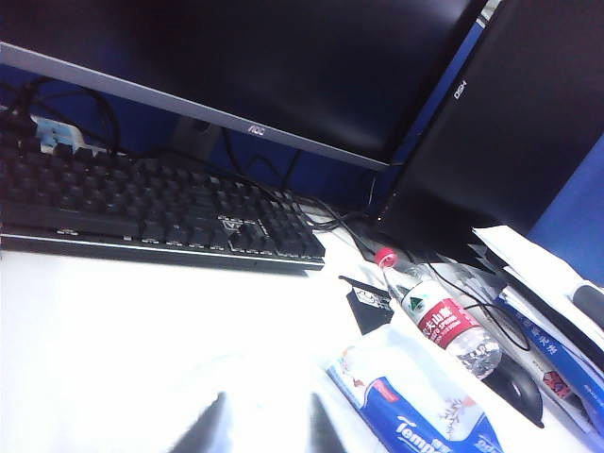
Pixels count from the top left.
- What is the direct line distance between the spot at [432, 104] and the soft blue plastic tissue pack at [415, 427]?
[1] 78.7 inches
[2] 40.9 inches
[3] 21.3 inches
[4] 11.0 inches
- 3
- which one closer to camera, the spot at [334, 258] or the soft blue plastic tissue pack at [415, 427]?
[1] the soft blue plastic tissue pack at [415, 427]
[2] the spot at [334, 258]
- 1
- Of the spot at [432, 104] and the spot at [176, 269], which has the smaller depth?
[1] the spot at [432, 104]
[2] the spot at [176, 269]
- 2
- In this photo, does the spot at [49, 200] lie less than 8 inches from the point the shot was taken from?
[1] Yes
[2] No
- 2
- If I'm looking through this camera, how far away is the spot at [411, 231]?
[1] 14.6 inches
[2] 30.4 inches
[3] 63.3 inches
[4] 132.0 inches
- 2
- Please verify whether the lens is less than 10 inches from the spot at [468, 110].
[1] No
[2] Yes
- 1
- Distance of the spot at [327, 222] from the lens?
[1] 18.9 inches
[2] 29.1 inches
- 2
